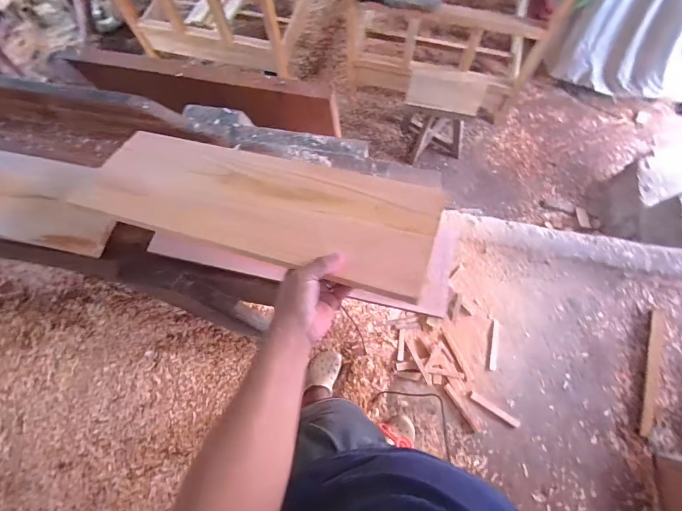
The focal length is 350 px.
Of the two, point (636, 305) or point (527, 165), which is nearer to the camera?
point (636, 305)

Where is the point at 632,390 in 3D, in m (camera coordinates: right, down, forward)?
(1.124, 0.520, 1.336)

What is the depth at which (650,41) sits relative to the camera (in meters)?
1.787

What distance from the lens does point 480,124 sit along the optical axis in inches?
89.78

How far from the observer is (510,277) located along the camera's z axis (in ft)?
4.758

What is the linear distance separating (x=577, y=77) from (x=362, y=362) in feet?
7.320

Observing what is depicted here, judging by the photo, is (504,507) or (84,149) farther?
(84,149)

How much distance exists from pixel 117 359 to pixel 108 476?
0.388 metres

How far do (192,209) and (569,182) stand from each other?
8.190 ft

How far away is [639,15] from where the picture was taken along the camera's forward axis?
5.522 feet

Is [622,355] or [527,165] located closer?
[622,355]

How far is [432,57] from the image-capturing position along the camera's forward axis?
2503 millimetres

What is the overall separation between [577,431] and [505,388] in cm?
29.8

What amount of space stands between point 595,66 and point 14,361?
3.024 meters

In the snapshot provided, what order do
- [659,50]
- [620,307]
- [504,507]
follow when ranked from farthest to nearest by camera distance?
[659,50]
[620,307]
[504,507]

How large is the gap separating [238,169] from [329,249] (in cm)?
23.8

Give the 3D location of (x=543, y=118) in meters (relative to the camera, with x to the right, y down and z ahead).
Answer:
(1.354, -0.914, 2.310)

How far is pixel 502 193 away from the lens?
2.236 meters

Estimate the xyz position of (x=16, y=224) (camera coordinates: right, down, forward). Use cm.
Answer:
(-77.3, -7.4, 82.6)

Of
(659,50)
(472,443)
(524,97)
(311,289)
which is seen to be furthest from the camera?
(524,97)

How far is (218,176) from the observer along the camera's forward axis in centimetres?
60.1

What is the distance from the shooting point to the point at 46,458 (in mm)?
1123

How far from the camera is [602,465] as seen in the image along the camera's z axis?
127.4 centimetres
